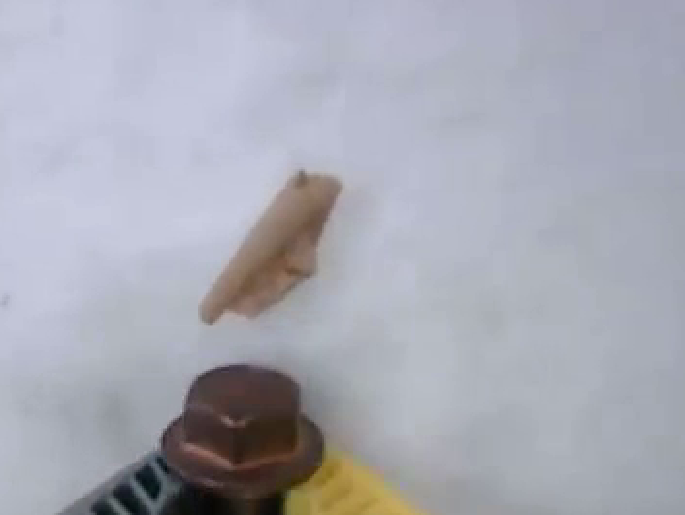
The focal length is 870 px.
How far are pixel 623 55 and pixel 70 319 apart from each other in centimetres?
8.4

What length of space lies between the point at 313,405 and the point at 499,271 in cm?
3.3

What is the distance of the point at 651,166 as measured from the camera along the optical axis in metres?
0.12

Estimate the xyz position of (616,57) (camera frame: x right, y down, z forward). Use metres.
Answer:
(0.034, -0.025, 0.115)

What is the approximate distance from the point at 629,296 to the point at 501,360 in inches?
0.75

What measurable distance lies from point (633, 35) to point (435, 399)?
0.06 m

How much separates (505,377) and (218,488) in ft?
0.15

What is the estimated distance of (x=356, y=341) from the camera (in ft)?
0.42

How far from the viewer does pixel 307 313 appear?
4.98 inches

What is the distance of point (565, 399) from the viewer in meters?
0.13

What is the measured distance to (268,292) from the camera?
0.12 m

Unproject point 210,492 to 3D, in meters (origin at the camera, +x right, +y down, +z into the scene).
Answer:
(-0.017, 0.030, 0.110)

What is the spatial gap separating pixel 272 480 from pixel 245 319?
0.03m

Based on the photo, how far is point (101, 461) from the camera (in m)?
0.13

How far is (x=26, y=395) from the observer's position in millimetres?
132

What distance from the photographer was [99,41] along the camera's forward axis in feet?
0.39

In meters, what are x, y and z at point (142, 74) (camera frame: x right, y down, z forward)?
(-0.027, -0.025, 0.119)

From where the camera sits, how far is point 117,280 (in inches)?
4.97
